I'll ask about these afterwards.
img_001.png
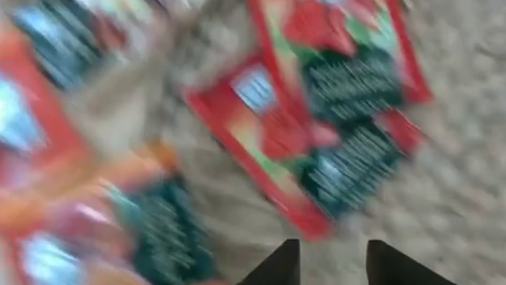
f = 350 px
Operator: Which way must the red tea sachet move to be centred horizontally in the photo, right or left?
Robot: left
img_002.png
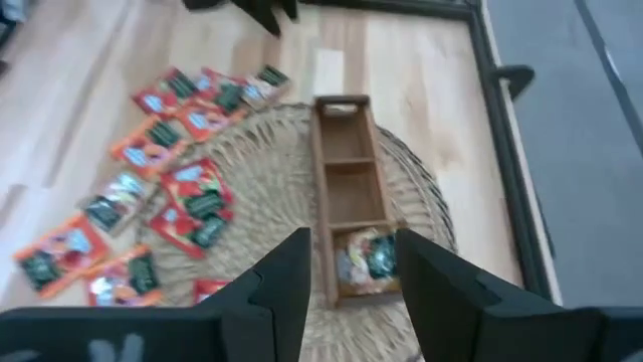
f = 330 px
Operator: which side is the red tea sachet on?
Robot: left
